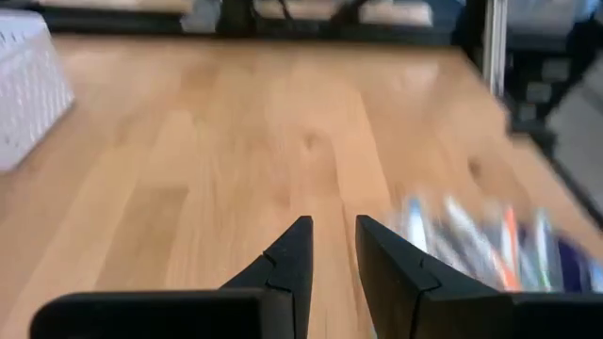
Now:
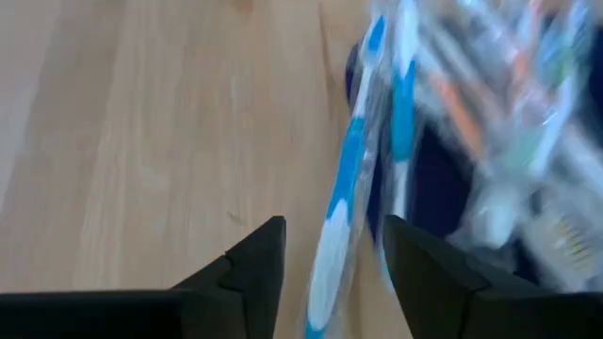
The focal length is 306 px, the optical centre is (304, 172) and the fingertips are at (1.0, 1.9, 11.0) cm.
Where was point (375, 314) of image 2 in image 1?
out of view
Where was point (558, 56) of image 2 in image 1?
[539, 278]
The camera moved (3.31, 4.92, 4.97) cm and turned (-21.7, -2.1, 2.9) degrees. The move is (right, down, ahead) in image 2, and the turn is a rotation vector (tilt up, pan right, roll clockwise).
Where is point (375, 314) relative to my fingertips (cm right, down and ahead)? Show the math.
Same point in image 1: out of view, so can't triangulate
Depth ≈ 14.8 cm
Right of the camera = (x − centre x) × depth ÷ focal length = (375 − 304) × 14.8 ÷ 306 = 3.4 cm
Down from the camera = (y − centre y) × depth ÷ focal length = (314 − 172) × 14.8 ÷ 306 = 6.9 cm
Offset = (right, down, depth) − fingertips = (3.4, 6.9, 14.8) − (1.0, 1.9, 11.0) = (2.4, 5.0, 3.8) cm
Between the fingers? no
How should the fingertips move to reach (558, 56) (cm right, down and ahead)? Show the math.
Same point in image 1: (539, 278)
Lens distortion: small
Without the rotation = (539, 278) rotated by (21.7, 2.1, -2.9) degrees = (547, 148)
Parallax in y = 148 − 56 = 92 px
Pixels from centre = 148 − 172 = -24 px
Depth = (focal length × move down − pixels from centre × move ahead) ÷ parallax = (306 × 4.92 − (-24) × 4.97) ÷ 92 = (1505.52 − (-119.28)) ÷ 92 = 1624.8 ÷ 92 = 17.7 cm
Right of the camera ≈ 14.9 cm
Down from the camera ≈ -6.8 cm
Offset = (right, down, depth) − fingertips = (14.9, -6.8, 17.7) − (1.0, 1.9, 11.0) = (13.9, -8.7, 6.7) cm
Between the fingers? no
